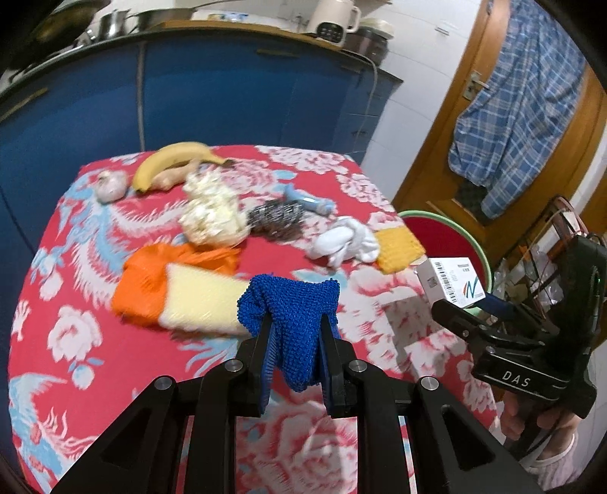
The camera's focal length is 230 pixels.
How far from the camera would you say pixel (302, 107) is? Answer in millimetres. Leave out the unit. 699
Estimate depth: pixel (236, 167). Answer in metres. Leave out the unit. 0.348
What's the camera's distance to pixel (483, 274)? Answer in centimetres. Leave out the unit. 36.1
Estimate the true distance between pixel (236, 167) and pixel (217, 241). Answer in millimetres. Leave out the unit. 193
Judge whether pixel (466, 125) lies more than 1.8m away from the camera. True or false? false
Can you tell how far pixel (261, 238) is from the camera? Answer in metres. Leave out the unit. 0.261
